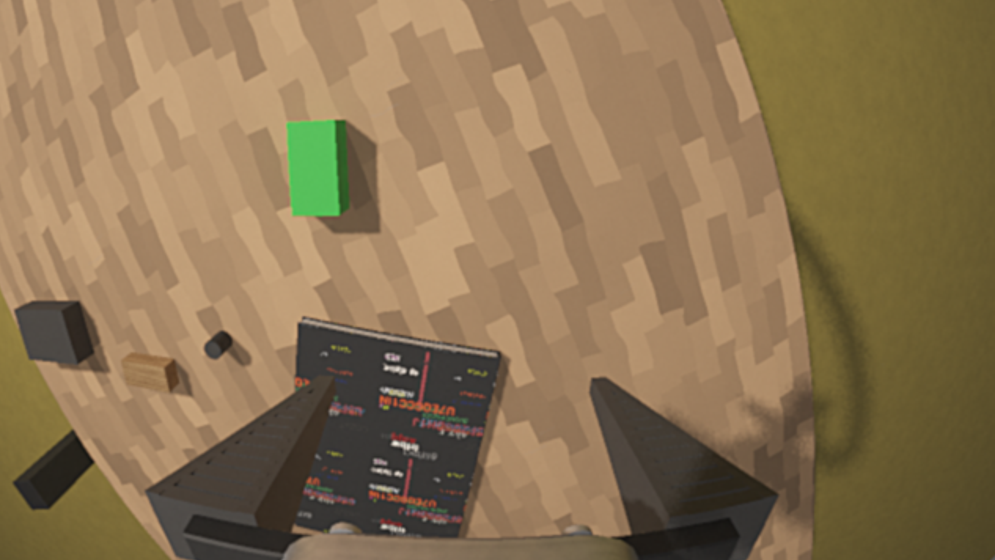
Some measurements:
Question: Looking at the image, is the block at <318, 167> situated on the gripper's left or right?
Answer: left

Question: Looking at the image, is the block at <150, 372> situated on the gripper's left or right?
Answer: left

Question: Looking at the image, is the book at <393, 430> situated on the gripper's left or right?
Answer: left

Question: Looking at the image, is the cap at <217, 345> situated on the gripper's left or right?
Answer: left

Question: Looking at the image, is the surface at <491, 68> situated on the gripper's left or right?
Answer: right

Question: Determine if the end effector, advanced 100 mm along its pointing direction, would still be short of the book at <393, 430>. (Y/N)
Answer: Y

